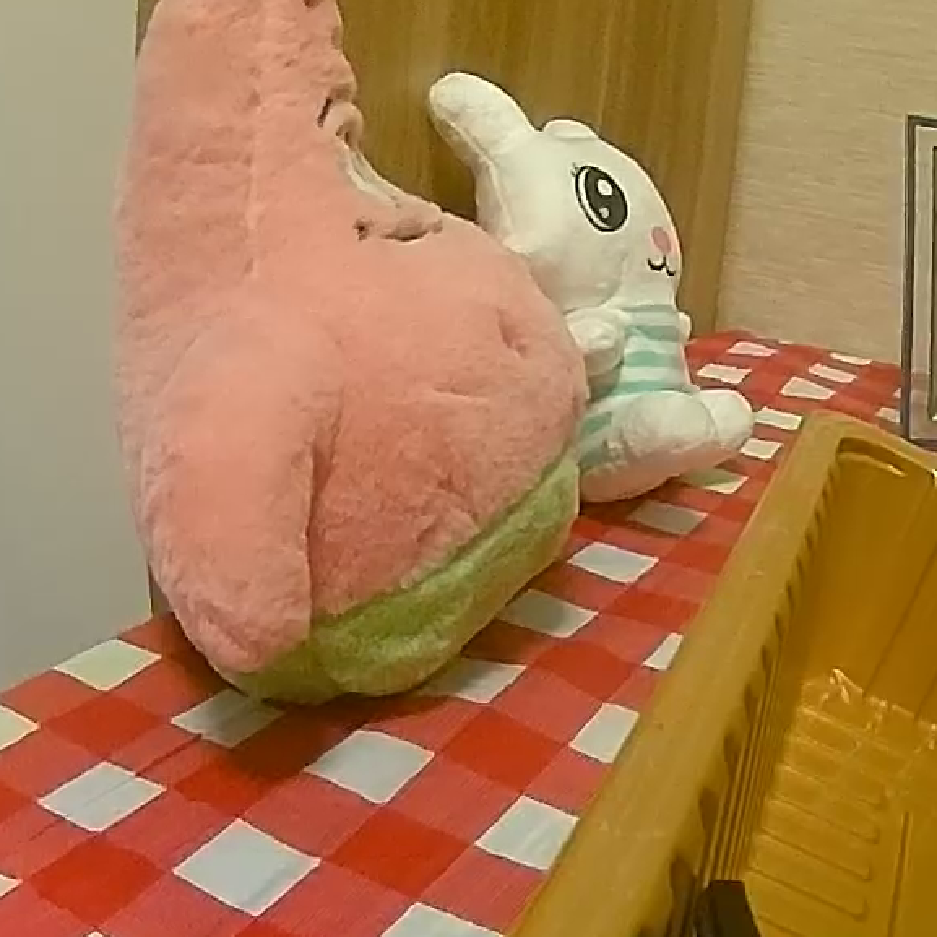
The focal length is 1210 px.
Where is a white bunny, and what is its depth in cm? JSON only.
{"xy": [598, 293], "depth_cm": 46.9}
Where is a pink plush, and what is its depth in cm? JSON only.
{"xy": [306, 359], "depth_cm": 28.8}
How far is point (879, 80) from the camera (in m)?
0.725
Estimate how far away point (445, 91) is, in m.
0.458
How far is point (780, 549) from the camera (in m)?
0.231
